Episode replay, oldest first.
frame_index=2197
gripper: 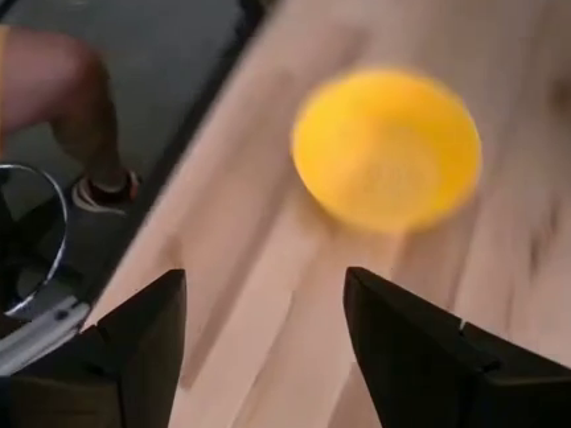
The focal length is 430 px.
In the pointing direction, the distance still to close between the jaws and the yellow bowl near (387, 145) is 230 mm.
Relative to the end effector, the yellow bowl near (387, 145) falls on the right.
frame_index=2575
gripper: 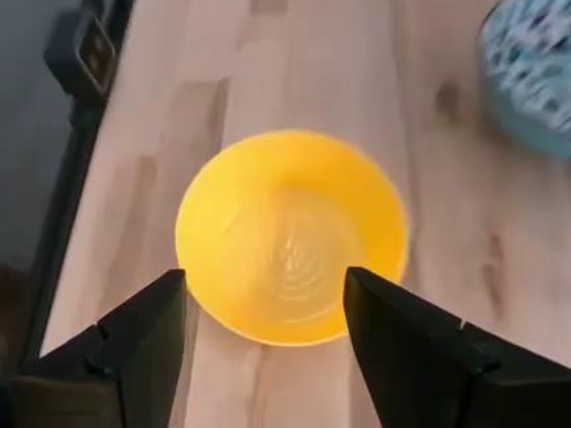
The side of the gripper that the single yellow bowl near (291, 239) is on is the right.
